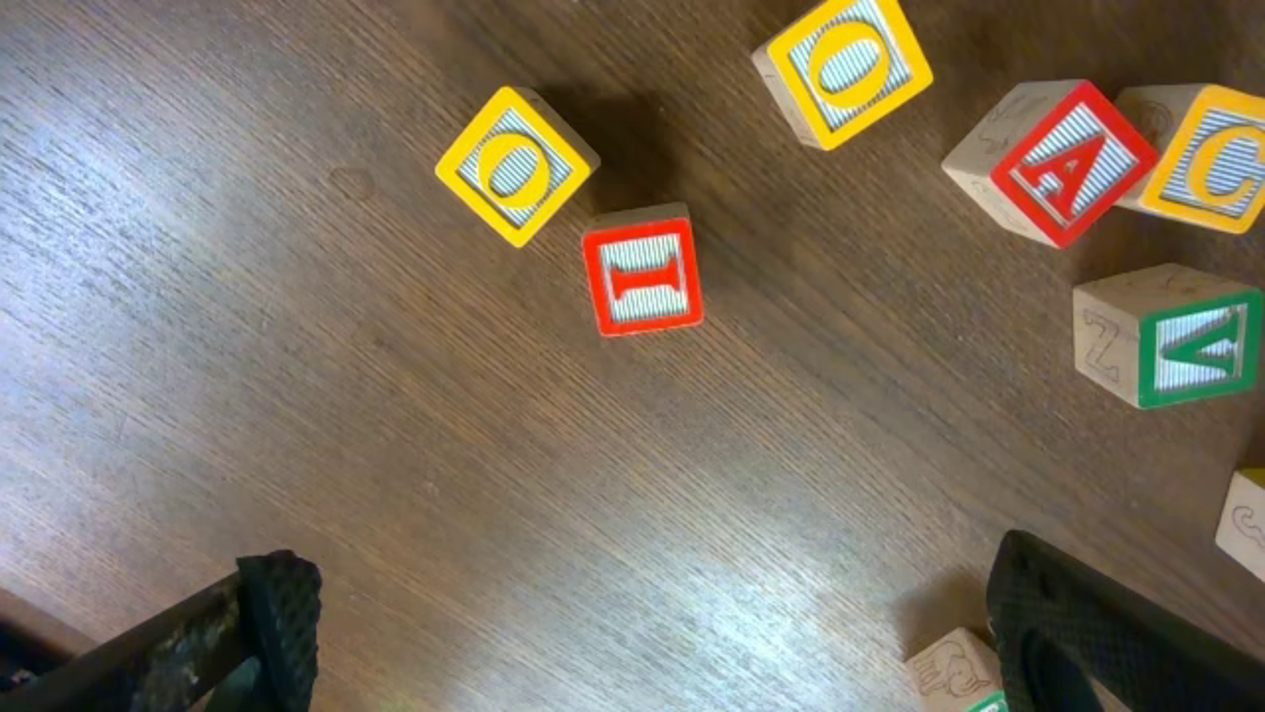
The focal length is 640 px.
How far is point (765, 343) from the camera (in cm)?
21.2
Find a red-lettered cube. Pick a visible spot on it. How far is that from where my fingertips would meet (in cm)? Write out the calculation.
Where the fingertips would meet: pixel (627, 585), depth ≈ 9.5 cm
Red-lettered cube: pixel (639, 240), depth ≈ 17.1 cm
Forward = object depth − fingertip depth = 17.1 − 9.5 = 7.6 cm
Right of the fingertips ≈ 0.2 cm
Down from the fingertips ≈ -6.5 cm
Straight-line distance = √(forward² + right² + down²) = √(7.6² + 0.2² + (-6.5)²) = 10.0 cm
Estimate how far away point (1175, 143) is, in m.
0.156
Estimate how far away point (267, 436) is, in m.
0.235
